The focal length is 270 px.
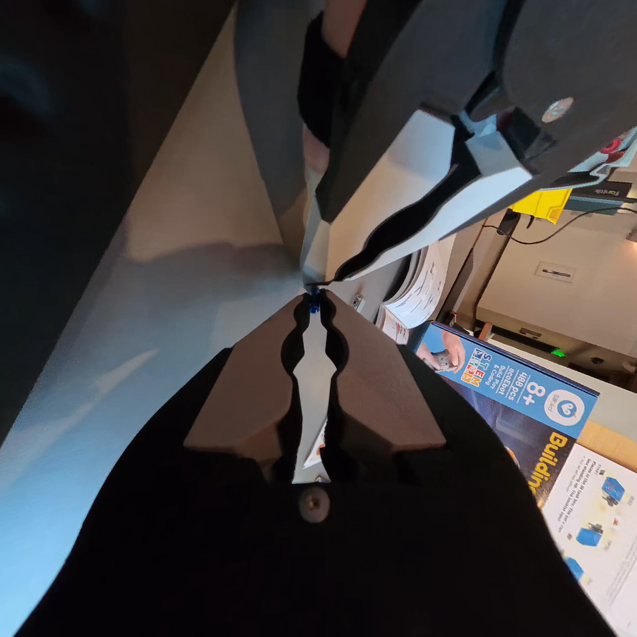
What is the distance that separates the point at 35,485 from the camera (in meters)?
0.092

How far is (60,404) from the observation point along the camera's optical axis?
0.090 meters

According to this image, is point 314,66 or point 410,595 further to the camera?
point 314,66

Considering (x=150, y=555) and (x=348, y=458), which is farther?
(x=348, y=458)

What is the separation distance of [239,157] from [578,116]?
0.340 feet

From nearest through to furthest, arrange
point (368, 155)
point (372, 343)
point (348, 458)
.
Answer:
1. point (368, 155)
2. point (372, 343)
3. point (348, 458)

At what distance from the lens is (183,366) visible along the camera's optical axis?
12.1 cm

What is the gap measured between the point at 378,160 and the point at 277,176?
0.065m

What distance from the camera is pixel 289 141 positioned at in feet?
0.389

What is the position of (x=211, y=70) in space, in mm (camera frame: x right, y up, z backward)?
(-35, 80, -87)

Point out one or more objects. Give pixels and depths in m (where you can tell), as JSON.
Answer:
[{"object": "blue box", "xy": [510, 392], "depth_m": 0.354}, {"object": "small blue pin", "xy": [313, 303]}]

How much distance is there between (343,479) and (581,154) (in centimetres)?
25.8

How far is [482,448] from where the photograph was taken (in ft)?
0.208

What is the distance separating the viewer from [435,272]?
0.988 ft

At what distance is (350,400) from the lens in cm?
7.6

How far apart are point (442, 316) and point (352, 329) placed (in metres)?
0.500

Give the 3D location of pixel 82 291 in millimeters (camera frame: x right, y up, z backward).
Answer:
(-64, 7, -72)

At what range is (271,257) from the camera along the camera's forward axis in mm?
136
